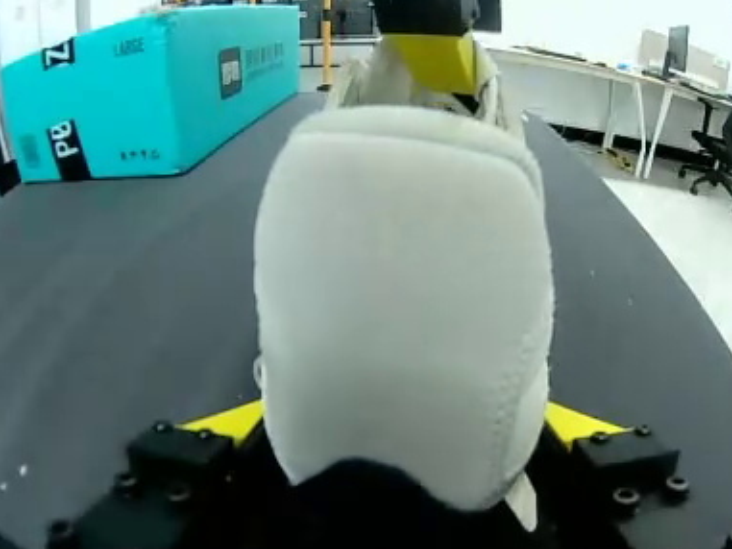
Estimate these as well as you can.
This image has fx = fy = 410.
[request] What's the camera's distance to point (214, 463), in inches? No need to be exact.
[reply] That's 3 inches.
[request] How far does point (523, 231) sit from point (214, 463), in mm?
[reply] Straight line: 70 millimeters.
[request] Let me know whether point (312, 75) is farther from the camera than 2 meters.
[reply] Yes
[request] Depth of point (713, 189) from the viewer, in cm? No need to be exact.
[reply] It's about 225 centimeters away.
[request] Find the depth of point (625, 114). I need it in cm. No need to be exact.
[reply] 264 centimeters, roughly.
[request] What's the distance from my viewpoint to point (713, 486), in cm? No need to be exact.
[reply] Roughly 10 centimeters from the viewpoint.
